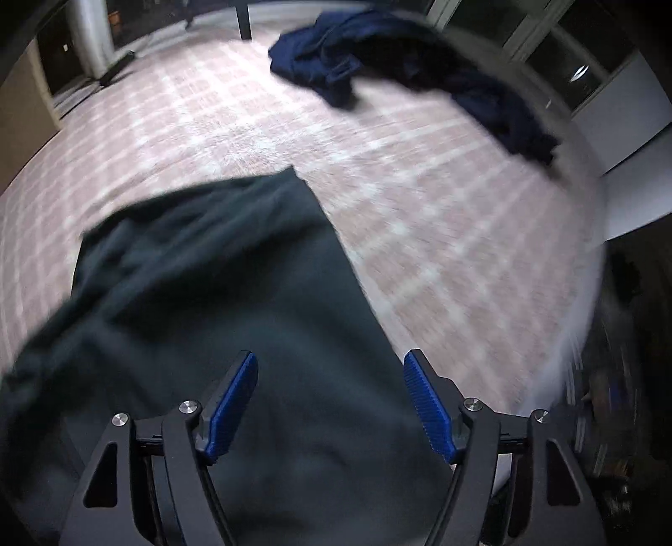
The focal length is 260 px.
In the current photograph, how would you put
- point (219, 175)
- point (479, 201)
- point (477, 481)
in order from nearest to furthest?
point (477, 481) < point (219, 175) < point (479, 201)

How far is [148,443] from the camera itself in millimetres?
53

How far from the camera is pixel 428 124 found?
0.364 metres

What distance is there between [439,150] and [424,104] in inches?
5.49

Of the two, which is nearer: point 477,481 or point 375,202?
point 477,481

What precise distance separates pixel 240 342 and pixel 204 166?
199mm

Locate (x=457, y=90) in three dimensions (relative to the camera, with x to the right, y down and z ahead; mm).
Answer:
(302, -476, 443)

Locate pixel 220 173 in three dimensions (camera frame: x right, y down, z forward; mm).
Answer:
(-125, -122, 246)

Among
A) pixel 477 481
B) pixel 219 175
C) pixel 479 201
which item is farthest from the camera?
pixel 479 201

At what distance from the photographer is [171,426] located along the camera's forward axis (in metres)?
0.057

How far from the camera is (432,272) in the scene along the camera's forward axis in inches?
10.92

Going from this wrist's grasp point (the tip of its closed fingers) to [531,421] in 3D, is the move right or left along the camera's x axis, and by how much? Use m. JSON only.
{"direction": "right", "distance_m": 0.066}

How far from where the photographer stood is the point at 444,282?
27.7 cm

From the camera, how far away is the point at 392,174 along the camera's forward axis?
11.92 inches

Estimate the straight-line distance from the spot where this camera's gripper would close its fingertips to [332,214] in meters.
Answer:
0.175

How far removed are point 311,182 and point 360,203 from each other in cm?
6.0

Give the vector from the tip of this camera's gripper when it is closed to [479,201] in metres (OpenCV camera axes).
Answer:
(0.226, -0.163, 0.208)

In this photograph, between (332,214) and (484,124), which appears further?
(484,124)

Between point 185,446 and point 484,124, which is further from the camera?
point 484,124

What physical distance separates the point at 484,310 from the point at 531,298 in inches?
4.83

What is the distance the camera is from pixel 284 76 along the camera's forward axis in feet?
1.008

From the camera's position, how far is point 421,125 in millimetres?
356

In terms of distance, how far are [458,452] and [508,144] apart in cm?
65.5

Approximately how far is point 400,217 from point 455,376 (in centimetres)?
19.1

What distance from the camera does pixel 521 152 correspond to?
44.6 cm

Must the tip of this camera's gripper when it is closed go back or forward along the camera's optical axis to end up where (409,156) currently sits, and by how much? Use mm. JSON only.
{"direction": "forward", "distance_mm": 191}

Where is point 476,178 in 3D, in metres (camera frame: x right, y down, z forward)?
(0.237, -0.176, 0.354)
